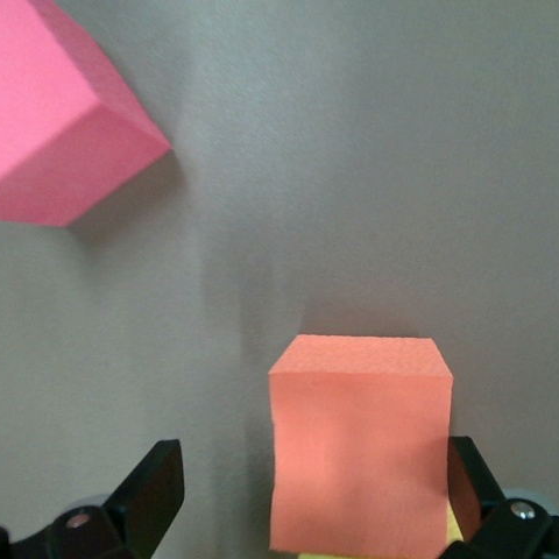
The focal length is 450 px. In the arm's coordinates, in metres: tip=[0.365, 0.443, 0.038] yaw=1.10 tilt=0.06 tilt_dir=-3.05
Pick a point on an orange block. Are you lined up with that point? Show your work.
Orange block: pixel (361, 404)
Going straight down, the gripper lands at: (315, 445)
Gap right in the picture ≈ 0.016 m
Gap up in the picture ≈ 0.023 m
Picture right, in the arm's axes = (cos(yaw), sin(yaw)) = (cos(1.10), sin(1.10)) = (0.454, 0.891)
Picture up, in the arm's axes = (-sin(yaw), cos(yaw)) = (-0.891, 0.454)
Move = gap right × picture right + gap up × picture up = 0.016 × (0.454, 0.891) + 0.023 × (-0.891, 0.454) = (-0.013, 0.025) m
New position = tip + move = (0.365, 0.443) + (-0.013, 0.025) = (0.352, 0.468) m
Distance to move = √((-0.013)² + 0.025²) = 0.028 m
Lined up (within 0.02 m)? 0.028 ≥ 0.02, so no
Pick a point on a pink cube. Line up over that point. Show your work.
Pink cube: pixel (61, 133)
Going straight down, the gripper lands at: (315, 445)
Gap right in the picture ≈ -0.078 m
Gap up in the picture ≈ 0.109 m
Picture right, in the arm's axes = (cos(yaw), sin(yaw)) = (cos(1.10), sin(1.10)) = (0.454, 0.891)
Picture up, in the arm's axes = (-sin(yaw), cos(yaw)) = (-0.891, 0.454)
Move = gap right × picture right + gap up × picture up = -0.078 × (0.454, 0.891) + 0.109 × (-0.891, 0.454) = (-0.133, -0.020) m
New position = tip + move = (0.365, 0.443) + (-0.133, -0.020) = (0.232, 0.423) m
Distance to move = √((-0.133)² + (-0.020)²) = 0.134 m
Already lined up (within 0.02 m)? 0.134 ≥ 0.02, so no
